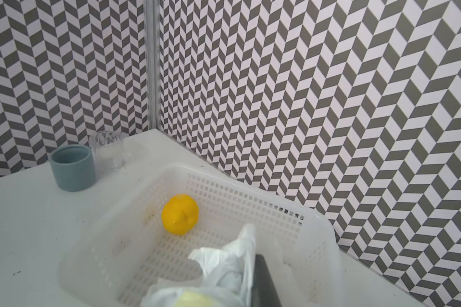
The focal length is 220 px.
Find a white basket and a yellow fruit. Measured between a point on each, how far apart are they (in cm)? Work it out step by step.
White basket: at (291, 219), depth ≈ 42.3 cm
Yellow fruit: at (180, 214), depth ≈ 42.5 cm
Gap in the image plane ≈ 21.6 cm
Depth gap = 42.5 - 42.3 = 0.2 cm
Total distance = √(gap in the image plane² + depth gap²) = √(21.6² + 0.2²) = 21.6 cm
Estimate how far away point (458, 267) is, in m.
0.37
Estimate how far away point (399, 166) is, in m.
0.38
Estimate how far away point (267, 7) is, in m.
0.43
